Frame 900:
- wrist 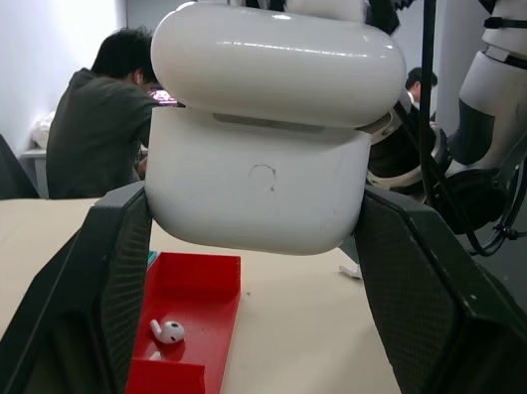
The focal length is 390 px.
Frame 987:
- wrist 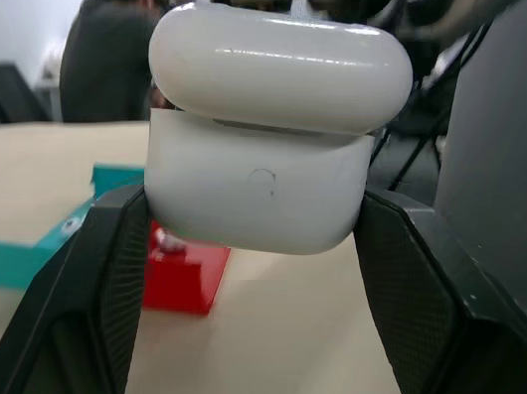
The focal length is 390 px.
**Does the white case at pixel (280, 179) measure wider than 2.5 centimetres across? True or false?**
True.

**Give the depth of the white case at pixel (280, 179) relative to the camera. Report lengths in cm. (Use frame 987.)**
Roughly 8.3 centimetres.

